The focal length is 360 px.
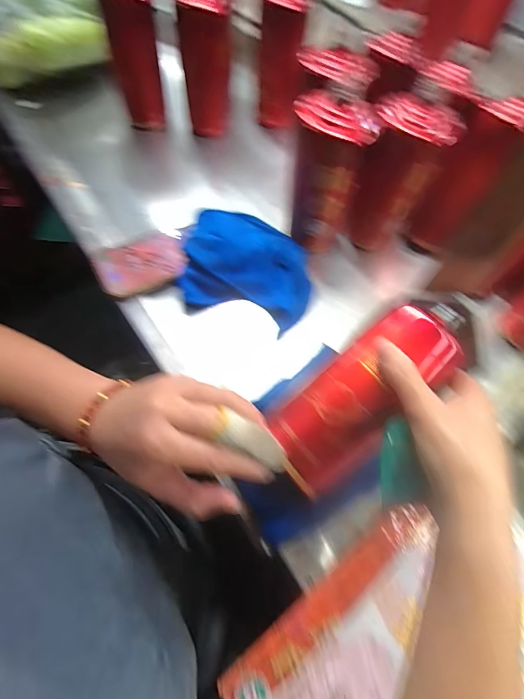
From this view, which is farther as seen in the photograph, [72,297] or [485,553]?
[72,297]

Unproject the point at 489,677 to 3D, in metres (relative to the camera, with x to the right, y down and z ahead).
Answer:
(0.110, 0.158, 0.173)

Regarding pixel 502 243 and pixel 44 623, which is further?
pixel 502 243

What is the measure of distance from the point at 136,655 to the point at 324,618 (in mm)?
153

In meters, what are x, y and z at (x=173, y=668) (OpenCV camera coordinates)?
(-0.054, 0.196, 0.229)

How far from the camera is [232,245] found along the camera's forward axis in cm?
40.9

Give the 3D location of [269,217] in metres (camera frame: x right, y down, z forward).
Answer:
(0.012, -0.201, 0.530)

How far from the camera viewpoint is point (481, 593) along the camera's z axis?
0.602 feet

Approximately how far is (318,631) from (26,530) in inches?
9.15

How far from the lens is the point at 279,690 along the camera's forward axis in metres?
0.28

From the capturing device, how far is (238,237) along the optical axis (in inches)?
16.35

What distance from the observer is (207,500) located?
24.9cm

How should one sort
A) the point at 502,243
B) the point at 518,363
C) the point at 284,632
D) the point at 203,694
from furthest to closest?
the point at 518,363
the point at 203,694
the point at 284,632
the point at 502,243

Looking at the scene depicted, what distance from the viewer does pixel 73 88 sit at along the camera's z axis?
536 mm

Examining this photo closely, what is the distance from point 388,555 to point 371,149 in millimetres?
400

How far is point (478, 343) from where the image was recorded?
1.032 feet

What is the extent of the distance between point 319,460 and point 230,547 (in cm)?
17.6

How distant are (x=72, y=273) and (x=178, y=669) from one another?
956 millimetres

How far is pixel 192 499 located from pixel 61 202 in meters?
0.43

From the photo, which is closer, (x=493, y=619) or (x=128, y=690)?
(x=493, y=619)

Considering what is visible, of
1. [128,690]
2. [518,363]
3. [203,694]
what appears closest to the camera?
[128,690]

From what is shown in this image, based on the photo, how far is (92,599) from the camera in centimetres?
22.3

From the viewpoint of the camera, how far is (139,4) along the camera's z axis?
416mm
